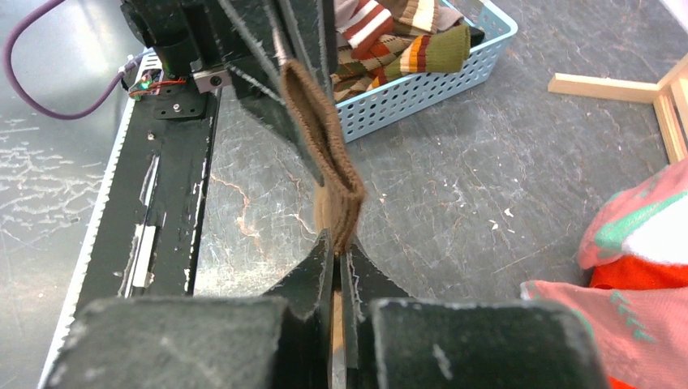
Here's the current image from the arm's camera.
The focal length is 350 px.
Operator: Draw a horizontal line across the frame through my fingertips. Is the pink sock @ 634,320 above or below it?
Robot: below
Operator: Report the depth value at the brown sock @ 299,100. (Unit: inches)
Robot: 5.2 inches
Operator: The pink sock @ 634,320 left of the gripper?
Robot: nope
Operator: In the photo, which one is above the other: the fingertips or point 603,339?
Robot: the fingertips
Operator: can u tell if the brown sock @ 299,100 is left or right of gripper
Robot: left
